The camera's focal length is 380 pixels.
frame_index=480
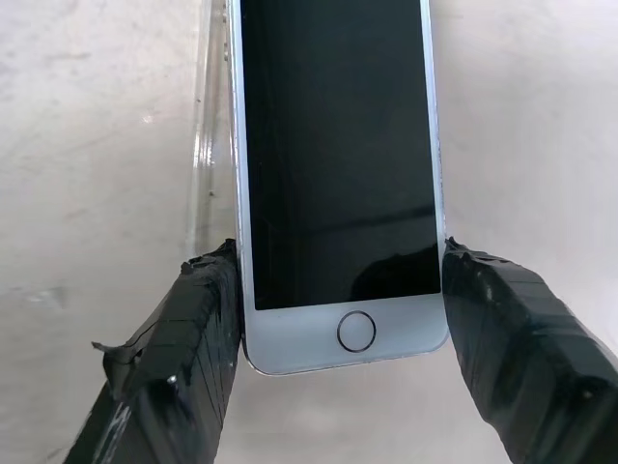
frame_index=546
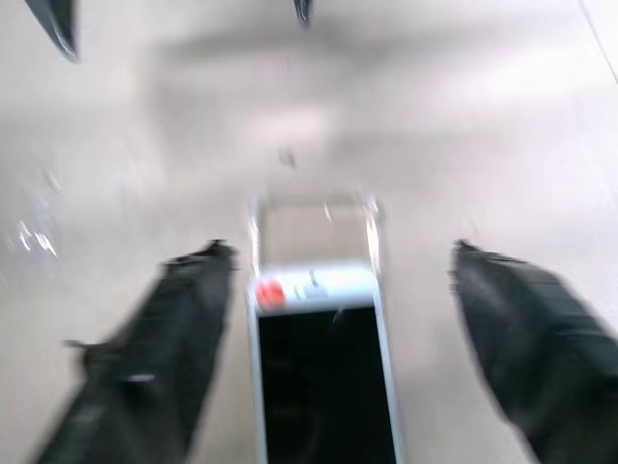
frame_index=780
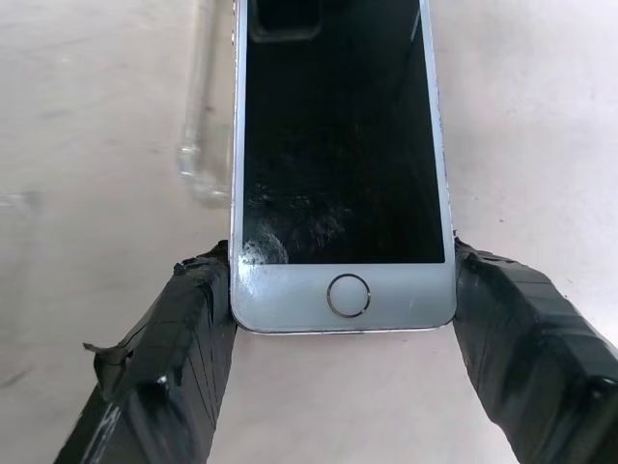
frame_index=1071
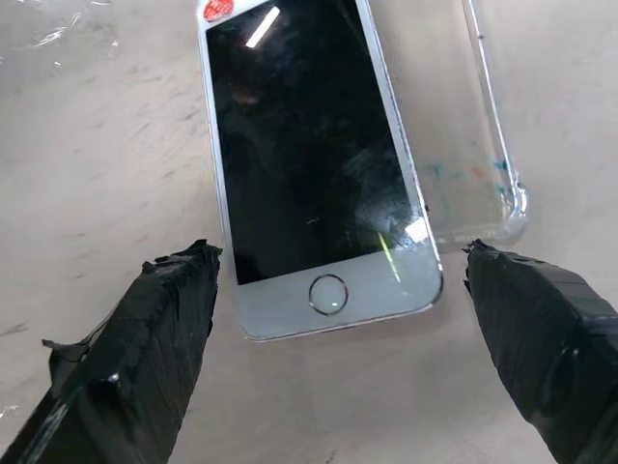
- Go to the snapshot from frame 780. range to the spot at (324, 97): 0.098 m
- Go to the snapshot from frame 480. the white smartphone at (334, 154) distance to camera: 0.095 m
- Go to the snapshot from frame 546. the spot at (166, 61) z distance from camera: 0.184 m
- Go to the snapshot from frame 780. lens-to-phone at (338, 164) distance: 0.094 m
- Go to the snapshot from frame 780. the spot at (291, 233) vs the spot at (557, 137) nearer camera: The spot at (291, 233)
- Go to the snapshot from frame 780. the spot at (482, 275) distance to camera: 0.079 m
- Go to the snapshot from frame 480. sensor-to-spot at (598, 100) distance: 0.132 m
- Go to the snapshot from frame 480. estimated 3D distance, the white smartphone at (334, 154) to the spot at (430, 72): 0.036 m
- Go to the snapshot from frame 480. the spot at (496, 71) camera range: 0.128 m
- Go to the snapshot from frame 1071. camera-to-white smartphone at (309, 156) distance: 0.104 m
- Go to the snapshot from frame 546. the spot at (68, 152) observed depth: 0.170 m
